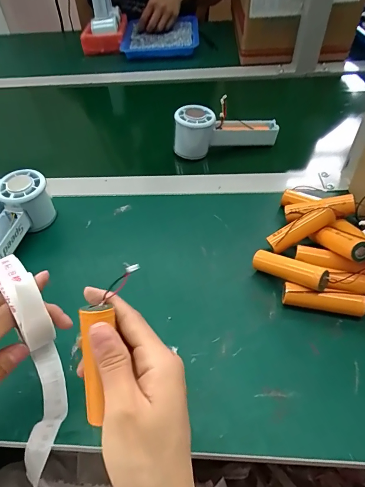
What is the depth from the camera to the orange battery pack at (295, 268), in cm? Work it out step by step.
Edge pixels: (252, 257), (328, 282)
Actual size parallel to the image plane ≈ 7.9 cm
Size in pixels = sqrt((328 - 252)^2 + (282 - 257)^2) = 80 px
Focal length ≈ 340 px
Depth = focal length * actual size / size in pixels = 340 * 7.9 / 80 = 33.6 cm
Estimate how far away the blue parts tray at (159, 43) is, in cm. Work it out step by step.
Edge pixels: (120, 44), (199, 38)
Actual size parallel to the image plane ≈ 19.3 cm
Size in pixels = sqrt((199 - 120)^2 + (44 - 38)^2) = 79 px
Depth = focal length * actual size / size in pixels = 340 * 19.3 / 79 = 83.1 cm
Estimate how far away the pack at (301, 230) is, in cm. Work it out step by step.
Edge pixels: (270, 246), (332, 210)
Actual size parallel to the image plane ≈ 7.8 cm
Size in pixels = sqrt((332 - 270)^2 + (246 - 210)^2) = 72 px
Depth = focal length * actual size / size in pixels = 340 * 7.8 / 72 = 36.8 cm
